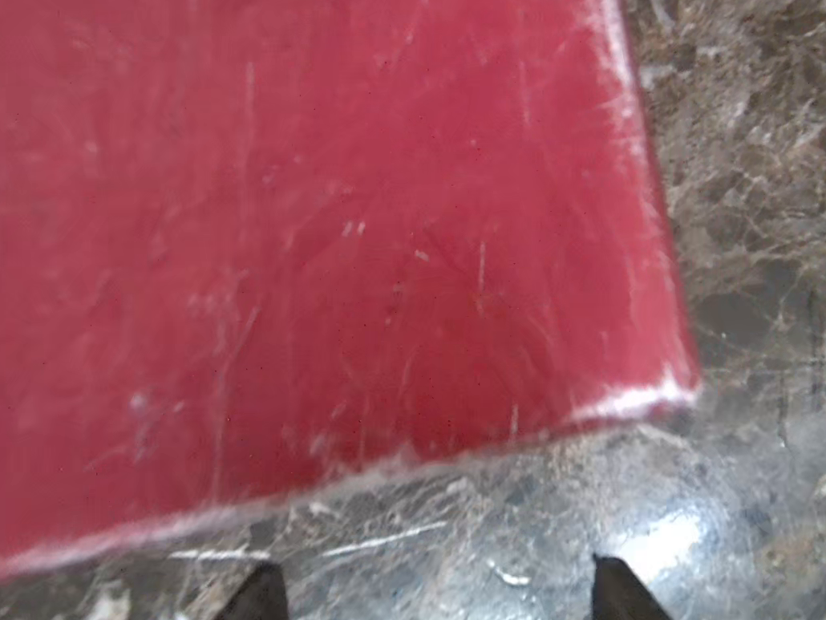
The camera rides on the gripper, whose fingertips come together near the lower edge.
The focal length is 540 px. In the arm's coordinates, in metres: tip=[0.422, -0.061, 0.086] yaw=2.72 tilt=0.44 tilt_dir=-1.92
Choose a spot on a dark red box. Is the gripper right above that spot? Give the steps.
Dark red box: at (238, 164)
Spot straight below the gripper: (441, 589)
Error right in the picture ≈ -0.032 m
Error up in the picture ≈ 0.068 m
Picture right, in the arm's axes = (cos(yaw), sin(yaw)) = (cos(2.72), sin(2.72)) = (-0.912, 0.409)
Picture up, in the arm's axes = (-sin(yaw), cos(yaw)) = (-0.409, -0.912)
Move = error right × picture right + error up × picture up = -0.032 × (-0.912, 0.409) + 0.068 × (-0.409, -0.912) = (0.001, -0.075) m
New position = tip + move = (0.422, -0.061) + (0.001, -0.075) = (0.423, -0.136) m
Distance to move = √(0.001² + (-0.075)²) = 0.075 m
Lined up (within 0.02 m)? 0.075 ≥ 0.02, so no
